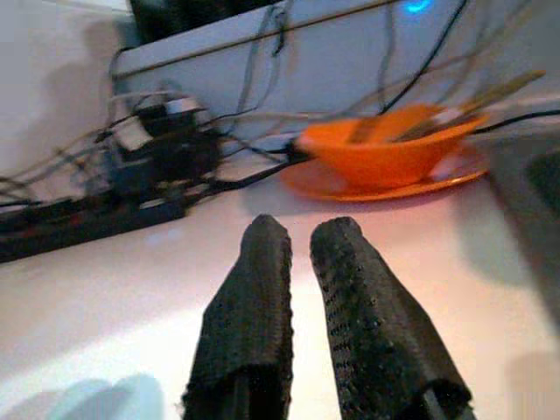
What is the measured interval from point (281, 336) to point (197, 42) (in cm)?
63.4

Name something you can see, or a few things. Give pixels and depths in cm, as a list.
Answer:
- orange plate [349, 189]: 36.6 cm

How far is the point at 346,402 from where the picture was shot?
0.067 metres

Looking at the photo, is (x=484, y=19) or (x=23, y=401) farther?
(x=484, y=19)

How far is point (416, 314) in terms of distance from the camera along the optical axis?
6.5cm

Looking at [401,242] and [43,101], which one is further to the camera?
[43,101]

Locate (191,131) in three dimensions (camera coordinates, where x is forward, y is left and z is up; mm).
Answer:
(575, 144, 123)

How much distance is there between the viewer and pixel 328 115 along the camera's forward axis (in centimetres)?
55.9

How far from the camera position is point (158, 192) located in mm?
416

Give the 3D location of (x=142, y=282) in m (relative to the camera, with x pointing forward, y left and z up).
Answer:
(0.280, 0.109, -0.060)

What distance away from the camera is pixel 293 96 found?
1.879 ft

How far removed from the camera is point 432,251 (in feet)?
0.779

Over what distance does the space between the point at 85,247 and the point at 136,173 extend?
3.78 inches

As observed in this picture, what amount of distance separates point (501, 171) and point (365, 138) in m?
0.153

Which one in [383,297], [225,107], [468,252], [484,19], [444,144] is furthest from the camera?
[225,107]

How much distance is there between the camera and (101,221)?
1.311ft

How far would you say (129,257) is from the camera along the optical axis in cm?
33.2

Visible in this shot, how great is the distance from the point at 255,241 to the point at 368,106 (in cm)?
49.2
